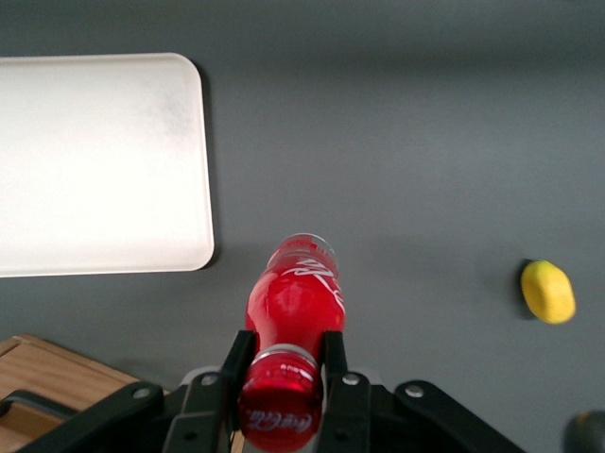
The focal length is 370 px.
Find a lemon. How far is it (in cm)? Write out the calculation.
Location: (548, 292)
Edges: (538, 260), (555, 323)
Size in the image = √((555 − 538)² + (323 − 260)²) = 65 px
True size ≈ 8.2 cm
Distance = focal length × true size / size in the image = 370 × 8.2 / 65 = 46.7 cm
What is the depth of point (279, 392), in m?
0.11
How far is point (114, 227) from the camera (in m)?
0.47
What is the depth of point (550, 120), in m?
0.46
